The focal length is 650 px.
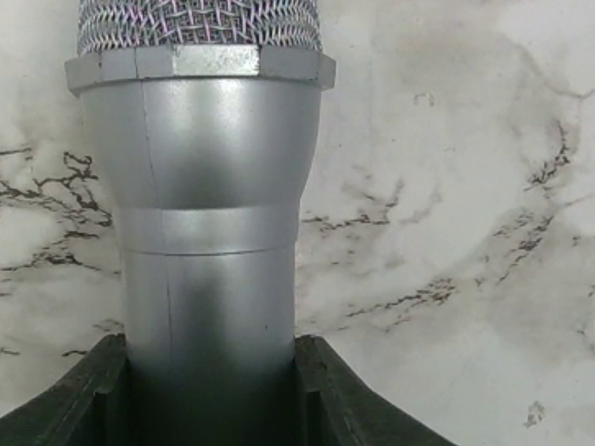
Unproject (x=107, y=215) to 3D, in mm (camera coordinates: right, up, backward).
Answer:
(-45, 2, -148)

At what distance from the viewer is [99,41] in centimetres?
11.3

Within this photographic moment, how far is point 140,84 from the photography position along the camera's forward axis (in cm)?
10.7

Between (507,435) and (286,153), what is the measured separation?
0.382ft

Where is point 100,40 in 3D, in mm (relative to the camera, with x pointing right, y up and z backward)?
(-35, 32, -112)

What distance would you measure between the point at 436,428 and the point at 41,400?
117 millimetres

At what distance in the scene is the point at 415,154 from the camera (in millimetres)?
174

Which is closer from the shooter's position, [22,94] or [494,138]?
[22,94]

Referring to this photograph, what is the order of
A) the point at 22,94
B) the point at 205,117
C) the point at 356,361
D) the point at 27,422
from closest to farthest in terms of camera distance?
the point at 27,422
the point at 205,117
the point at 22,94
the point at 356,361

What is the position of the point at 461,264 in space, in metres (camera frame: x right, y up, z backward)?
(0.044, -0.012, -0.179)

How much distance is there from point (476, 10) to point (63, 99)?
0.362 feet

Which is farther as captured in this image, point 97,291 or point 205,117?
point 97,291

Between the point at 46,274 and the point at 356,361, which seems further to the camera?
the point at 356,361

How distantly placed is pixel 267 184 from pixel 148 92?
2.6cm

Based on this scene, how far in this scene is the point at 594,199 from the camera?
0.19m

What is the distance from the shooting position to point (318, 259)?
0.17m

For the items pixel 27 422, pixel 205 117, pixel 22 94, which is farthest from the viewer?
pixel 22 94

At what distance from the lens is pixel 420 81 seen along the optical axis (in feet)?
0.57

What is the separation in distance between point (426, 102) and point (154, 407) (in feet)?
0.35

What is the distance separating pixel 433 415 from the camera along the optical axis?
0.580 feet

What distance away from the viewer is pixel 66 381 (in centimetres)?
10.5

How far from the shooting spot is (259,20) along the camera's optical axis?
0.11m

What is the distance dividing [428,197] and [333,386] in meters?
0.08
